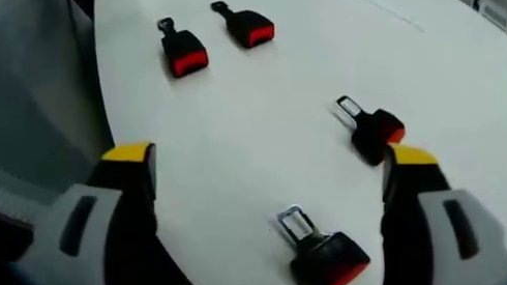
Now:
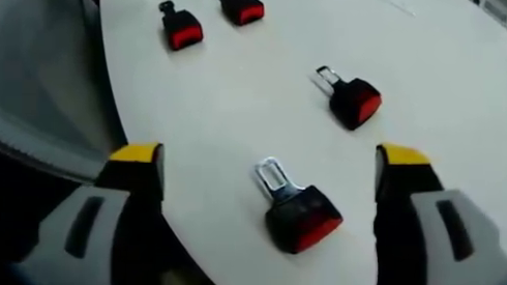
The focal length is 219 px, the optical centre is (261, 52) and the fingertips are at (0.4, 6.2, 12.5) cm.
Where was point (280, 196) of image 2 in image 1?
[307, 245]
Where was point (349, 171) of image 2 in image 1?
[373, 209]
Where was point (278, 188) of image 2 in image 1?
[304, 236]
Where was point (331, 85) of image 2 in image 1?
[353, 117]
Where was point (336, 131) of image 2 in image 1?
[359, 167]
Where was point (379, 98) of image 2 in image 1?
[403, 130]
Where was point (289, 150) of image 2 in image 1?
[311, 191]
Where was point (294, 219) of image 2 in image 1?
[322, 266]
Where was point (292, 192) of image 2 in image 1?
[319, 239]
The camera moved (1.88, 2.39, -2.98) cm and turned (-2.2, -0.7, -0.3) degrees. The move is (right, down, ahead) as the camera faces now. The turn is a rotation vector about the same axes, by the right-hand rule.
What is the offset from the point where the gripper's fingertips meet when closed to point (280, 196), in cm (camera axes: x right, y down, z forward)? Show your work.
Match in image 1: (307, 245)
Lens distortion: too large to triangulate
Depth by eye ~ 14.7 cm
Right of the camera ~ 1.6 cm
Down from the camera ~ 11.5 cm
From the fingertips = (right, down, depth) - fingertips = (1.6, 11.5, 14.7) - (0.4, 6.2, 12.5) = (1.2, 5.3, 2.2) cm
Would the fingertips close on that exact spot? no
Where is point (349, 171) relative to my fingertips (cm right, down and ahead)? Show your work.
Match in image 1: (373, 209)
Lens distortion: too large to triangulate
Depth by eye ~ 17.7 cm
Right of the camera ~ 8.5 cm
Down from the camera ~ 11.6 cm
From the fingertips = (right, down, depth) - fingertips = (8.5, 11.6, 17.7) - (0.4, 6.2, 12.5) = (8.1, 5.4, 5.2) cm
Would the fingertips close on that exact spot? no
